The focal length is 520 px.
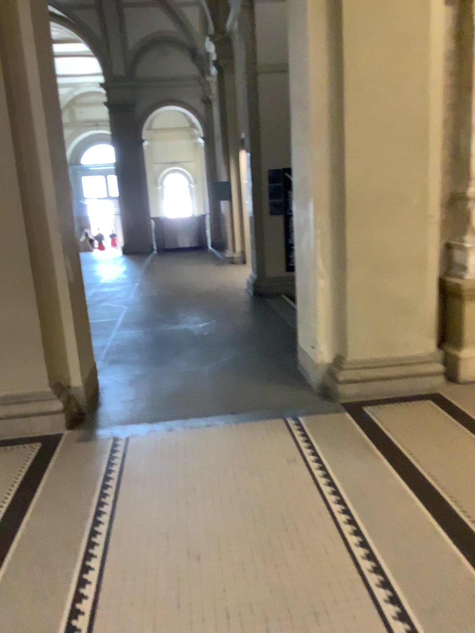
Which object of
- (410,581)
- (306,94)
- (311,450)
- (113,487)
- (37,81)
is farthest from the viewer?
(306,94)

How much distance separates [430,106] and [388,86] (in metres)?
0.37

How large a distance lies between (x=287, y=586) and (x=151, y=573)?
559mm

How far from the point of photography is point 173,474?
2891mm

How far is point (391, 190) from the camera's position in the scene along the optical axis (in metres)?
3.50

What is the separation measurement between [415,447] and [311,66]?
2516 millimetres

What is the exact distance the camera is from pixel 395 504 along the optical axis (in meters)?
2.48

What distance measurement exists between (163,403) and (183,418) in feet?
1.19

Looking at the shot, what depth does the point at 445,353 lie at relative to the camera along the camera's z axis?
155 inches

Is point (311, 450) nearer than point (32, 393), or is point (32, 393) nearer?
point (311, 450)

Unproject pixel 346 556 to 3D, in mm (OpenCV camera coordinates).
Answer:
(453, 1018, 2156)

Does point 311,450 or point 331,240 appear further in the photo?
point 331,240

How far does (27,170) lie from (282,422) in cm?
229

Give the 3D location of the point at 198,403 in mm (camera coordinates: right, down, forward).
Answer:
(-290, 704, 3936)

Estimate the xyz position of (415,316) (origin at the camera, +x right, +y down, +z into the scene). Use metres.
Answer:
(1.27, 0.05, 3.72)

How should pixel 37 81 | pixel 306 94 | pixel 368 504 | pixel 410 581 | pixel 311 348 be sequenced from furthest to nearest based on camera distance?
pixel 311 348, pixel 306 94, pixel 37 81, pixel 368 504, pixel 410 581

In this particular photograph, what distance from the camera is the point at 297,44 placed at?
3.73 meters

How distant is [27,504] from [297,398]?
1997mm

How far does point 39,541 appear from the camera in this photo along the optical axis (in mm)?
2402

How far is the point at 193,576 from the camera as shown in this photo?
6.93ft

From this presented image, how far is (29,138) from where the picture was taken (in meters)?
3.22

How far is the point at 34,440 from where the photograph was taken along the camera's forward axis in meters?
3.46

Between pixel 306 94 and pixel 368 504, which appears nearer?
pixel 368 504
